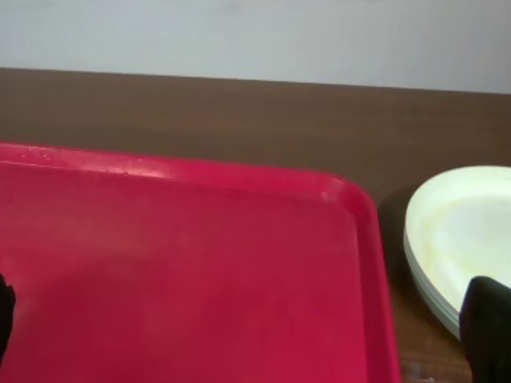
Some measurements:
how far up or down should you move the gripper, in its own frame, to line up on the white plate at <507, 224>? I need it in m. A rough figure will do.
Down: 0.14 m.
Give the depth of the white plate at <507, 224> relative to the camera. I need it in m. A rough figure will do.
About 0.36 m.
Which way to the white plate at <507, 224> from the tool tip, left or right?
Right.
